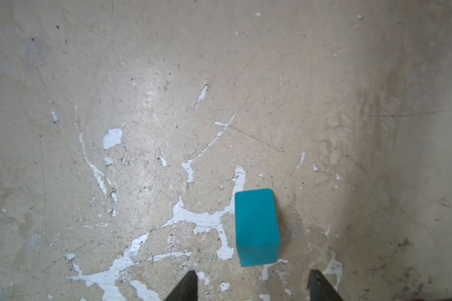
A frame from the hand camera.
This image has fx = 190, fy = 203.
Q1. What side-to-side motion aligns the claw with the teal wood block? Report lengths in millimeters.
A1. right: 5 mm

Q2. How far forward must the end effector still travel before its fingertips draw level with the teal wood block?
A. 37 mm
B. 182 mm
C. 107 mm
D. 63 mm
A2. A.

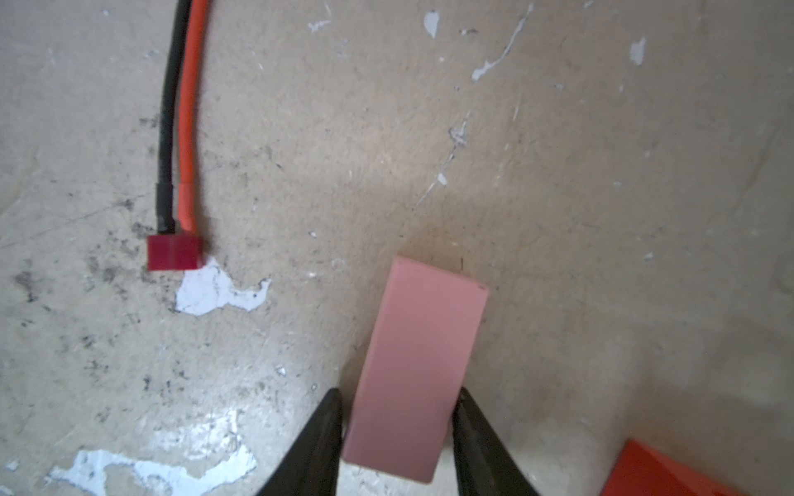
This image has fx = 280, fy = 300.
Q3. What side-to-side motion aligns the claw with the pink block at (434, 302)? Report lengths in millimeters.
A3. right: 12 mm

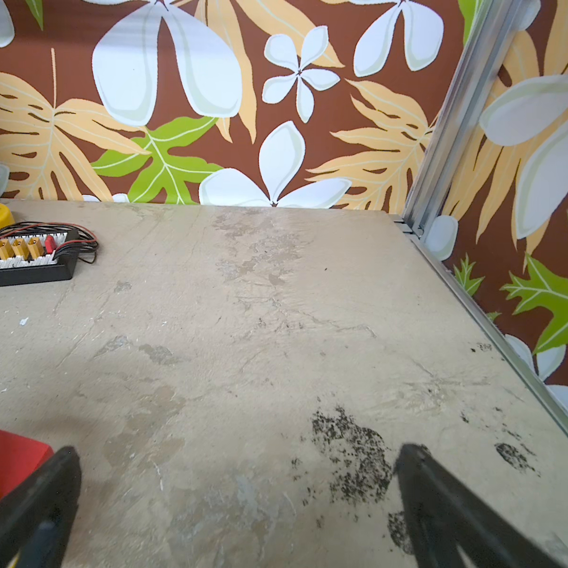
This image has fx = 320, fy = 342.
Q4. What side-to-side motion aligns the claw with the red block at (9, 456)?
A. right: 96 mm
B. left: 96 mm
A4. B.

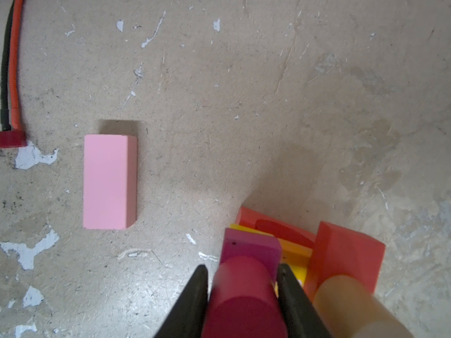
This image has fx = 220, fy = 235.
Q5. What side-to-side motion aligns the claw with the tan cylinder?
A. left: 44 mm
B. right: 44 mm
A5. B.

